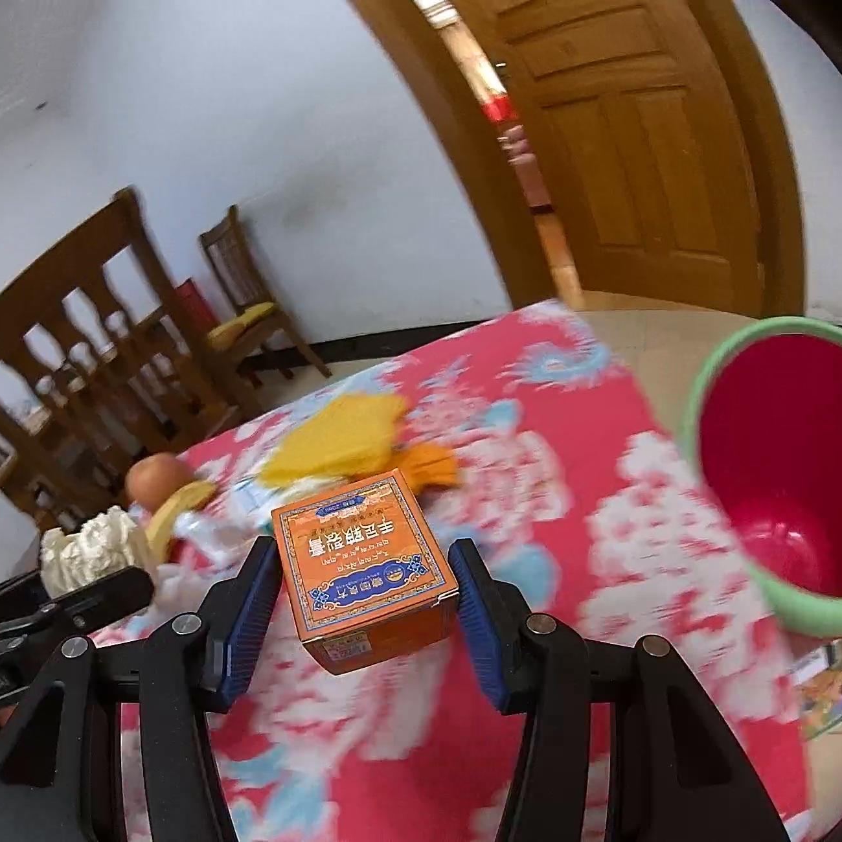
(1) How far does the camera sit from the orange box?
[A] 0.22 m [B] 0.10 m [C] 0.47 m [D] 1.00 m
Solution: B
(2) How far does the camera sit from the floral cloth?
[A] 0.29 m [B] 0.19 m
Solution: B
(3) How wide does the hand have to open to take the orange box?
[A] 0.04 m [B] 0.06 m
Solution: A
